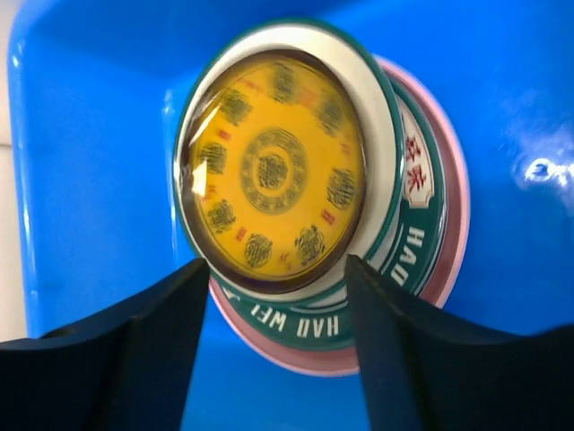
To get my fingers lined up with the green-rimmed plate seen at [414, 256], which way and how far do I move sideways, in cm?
I'd say 7.0 centimeters to the right.
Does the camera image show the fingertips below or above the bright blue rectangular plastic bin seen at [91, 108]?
In the camera image, the fingertips are below the bright blue rectangular plastic bin seen at [91, 108].
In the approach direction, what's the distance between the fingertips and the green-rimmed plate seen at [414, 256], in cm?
Still 2.0 centimeters.
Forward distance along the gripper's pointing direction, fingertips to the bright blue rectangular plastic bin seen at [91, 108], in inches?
About 7.2 inches.
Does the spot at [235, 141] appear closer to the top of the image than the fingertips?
Yes.
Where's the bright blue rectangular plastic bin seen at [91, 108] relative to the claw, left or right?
I'd say left.
